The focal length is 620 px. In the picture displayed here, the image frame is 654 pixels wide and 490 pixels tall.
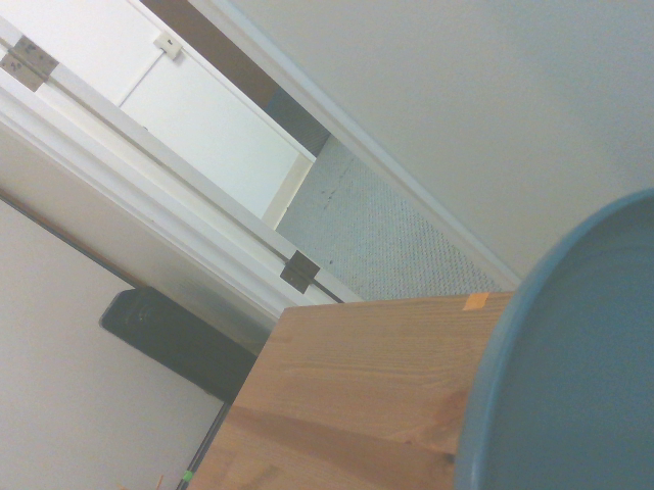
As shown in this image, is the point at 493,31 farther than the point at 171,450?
No

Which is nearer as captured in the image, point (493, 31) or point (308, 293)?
point (493, 31)

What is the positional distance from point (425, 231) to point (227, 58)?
2690mm

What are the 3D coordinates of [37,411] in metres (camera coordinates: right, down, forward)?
(-0.939, 0.523, 2.044)

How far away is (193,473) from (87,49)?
1.985 m

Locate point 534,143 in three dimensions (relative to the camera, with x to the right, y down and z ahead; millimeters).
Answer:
(255, -133, 753)

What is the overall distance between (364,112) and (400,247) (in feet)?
4.385

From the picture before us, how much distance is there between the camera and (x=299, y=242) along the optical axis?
2897 millimetres

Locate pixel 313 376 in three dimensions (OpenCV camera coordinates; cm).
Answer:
(-1.1, 12.2, 61.2)

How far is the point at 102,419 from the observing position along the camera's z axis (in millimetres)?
2164

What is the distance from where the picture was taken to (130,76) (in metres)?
3.005

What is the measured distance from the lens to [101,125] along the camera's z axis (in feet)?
5.538

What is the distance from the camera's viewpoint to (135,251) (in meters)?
2.022

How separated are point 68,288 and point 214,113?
4.425 feet

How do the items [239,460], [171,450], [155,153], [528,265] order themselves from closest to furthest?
[239,460]
[528,265]
[155,153]
[171,450]

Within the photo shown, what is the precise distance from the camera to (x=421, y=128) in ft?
2.697

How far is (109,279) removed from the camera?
227.7 cm

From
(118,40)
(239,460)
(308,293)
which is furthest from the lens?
(118,40)

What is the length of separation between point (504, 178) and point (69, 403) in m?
1.789

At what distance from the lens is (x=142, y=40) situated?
10.050ft

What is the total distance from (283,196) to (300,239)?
1.701 feet

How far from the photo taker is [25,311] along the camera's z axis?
6.841 feet

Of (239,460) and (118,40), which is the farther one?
(118,40)
